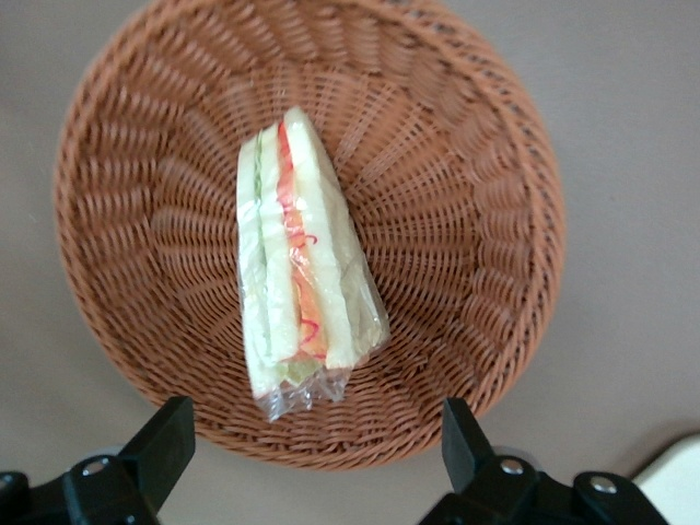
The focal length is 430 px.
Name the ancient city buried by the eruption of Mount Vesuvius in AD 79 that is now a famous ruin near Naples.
Pompeii
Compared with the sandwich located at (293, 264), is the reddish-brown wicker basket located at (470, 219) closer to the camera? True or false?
False
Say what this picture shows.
A wrapped sandwich lies in a round woven basket on a grey surface, with the black fingers of a gripper at the bottom edge.
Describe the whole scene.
The camera looks down on a round brown wicker basket resting on a plain grey surface. Inside it is a white-bread sandwich in clear plastic wrap, with red and green filling showing. Two black gripper fingers reach in from the bottom, and part of a white object is visible in the lower right corner.
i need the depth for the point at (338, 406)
30.1 cm
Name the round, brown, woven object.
It is a wicker basket.
